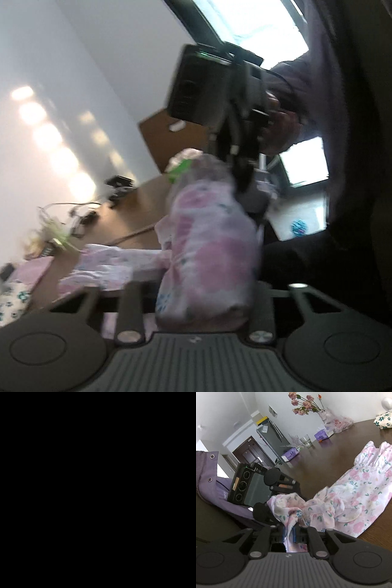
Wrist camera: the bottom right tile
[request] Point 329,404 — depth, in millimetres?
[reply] 810mm
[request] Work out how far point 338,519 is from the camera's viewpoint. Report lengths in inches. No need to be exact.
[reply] 8in
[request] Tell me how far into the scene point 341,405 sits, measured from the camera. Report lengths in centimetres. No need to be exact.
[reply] 71cm
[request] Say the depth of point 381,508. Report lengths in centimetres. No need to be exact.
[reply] 16cm
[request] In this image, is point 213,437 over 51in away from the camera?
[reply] Yep
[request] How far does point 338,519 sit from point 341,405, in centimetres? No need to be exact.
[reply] 101cm
